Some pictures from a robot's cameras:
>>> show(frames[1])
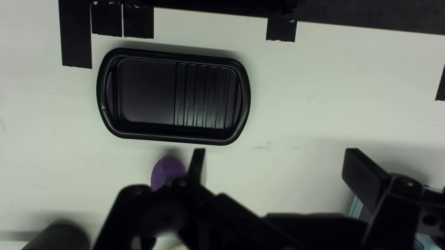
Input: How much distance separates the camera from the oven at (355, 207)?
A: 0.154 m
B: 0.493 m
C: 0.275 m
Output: B: 0.493 m
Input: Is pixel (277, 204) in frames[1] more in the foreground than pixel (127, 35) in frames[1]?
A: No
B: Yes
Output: A: No
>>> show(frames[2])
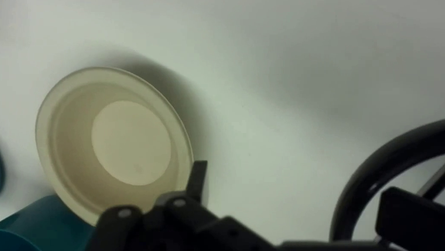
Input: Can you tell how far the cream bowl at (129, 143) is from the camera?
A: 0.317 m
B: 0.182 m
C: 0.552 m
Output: A: 0.317 m
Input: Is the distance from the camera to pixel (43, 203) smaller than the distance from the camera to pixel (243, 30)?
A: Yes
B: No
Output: B: No
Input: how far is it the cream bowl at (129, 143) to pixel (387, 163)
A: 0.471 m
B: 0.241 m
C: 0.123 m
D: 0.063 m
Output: B: 0.241 m
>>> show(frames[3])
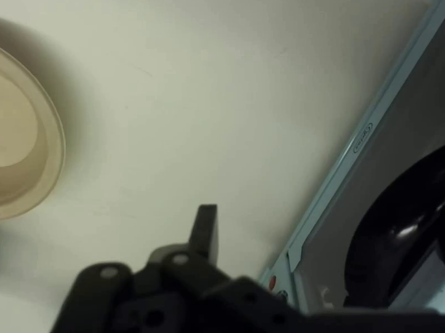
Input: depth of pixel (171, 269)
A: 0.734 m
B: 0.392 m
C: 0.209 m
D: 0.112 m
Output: D: 0.112 m
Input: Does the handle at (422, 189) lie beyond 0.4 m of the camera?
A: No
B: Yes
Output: A: No
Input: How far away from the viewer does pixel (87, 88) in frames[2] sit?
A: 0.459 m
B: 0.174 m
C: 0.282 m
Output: C: 0.282 m
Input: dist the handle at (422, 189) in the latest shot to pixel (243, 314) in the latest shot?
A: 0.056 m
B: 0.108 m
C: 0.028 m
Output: B: 0.108 m
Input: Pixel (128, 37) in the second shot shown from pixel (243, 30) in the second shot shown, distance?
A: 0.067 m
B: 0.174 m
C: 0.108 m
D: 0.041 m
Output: C: 0.108 m
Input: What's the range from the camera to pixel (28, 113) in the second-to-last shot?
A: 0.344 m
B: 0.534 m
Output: A: 0.344 m
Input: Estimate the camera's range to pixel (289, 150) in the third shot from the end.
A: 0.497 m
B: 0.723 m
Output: A: 0.497 m
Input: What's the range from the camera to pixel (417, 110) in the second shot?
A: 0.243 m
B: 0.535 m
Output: A: 0.243 m
